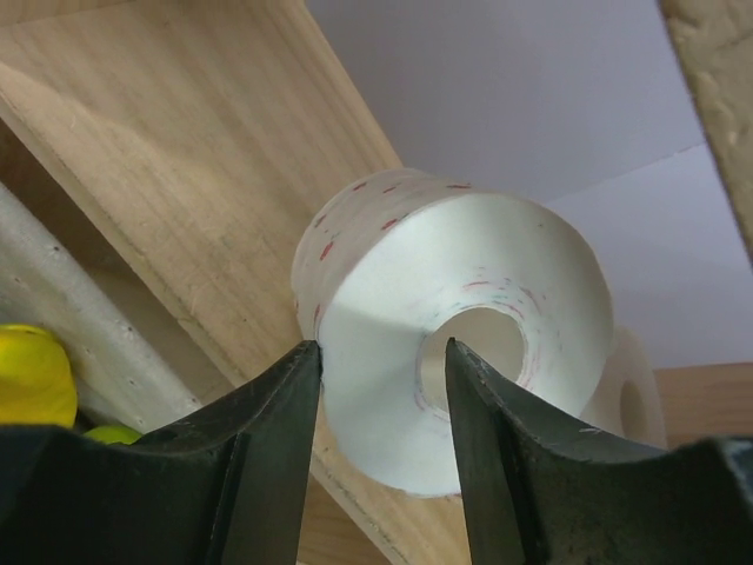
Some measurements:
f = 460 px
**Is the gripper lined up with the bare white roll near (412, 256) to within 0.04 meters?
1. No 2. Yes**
2.

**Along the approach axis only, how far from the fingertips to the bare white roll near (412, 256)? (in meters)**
0.018 meters

